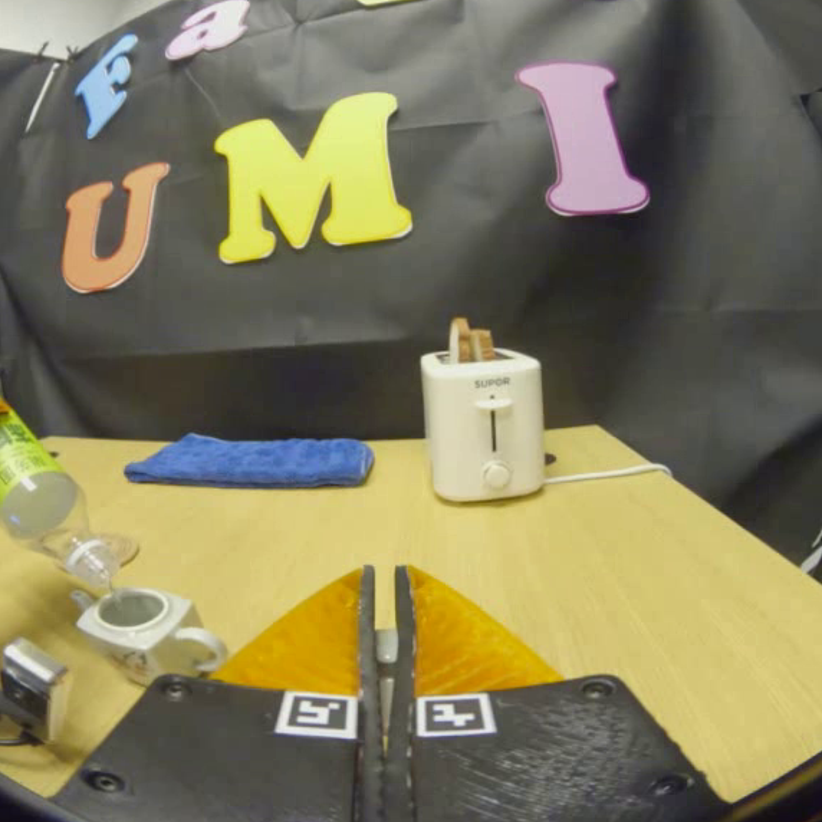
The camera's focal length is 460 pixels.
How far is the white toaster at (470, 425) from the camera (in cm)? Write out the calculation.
Actual size: about 12.2 cm
Edges: (426, 428), (542, 421)
Size in pixels = sqrt((542 - 426)^2 + (428 - 421)^2) = 116 px
Distance = focal length * actual size / size in pixels = 460 * 12.2 / 116 = 48.4 cm
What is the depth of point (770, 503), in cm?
53.6
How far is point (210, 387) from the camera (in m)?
0.770
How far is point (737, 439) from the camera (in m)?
0.567
